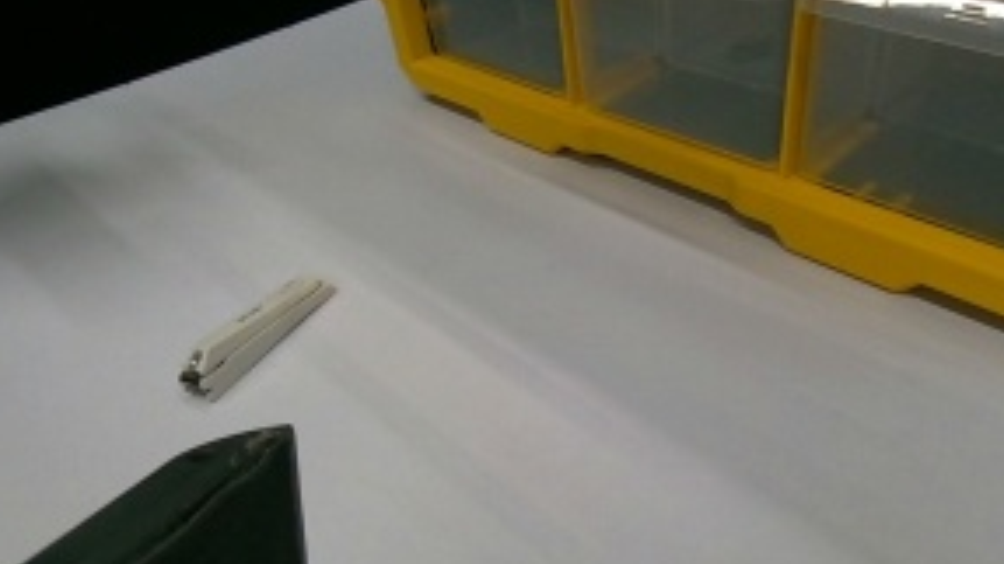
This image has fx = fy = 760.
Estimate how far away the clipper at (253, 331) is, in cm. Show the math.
Actual size ≈ 6.7 cm
Edges: (189, 390), (314, 277)
Apparent size = √((314 - 189)² + (390 - 277)²) = 169 px
Distance from the camera = focal length · actual size / apparent size = 760 · 6.7 / 169 = 30.1 cm
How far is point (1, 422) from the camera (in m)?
0.28
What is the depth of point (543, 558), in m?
0.22
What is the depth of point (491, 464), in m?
0.24
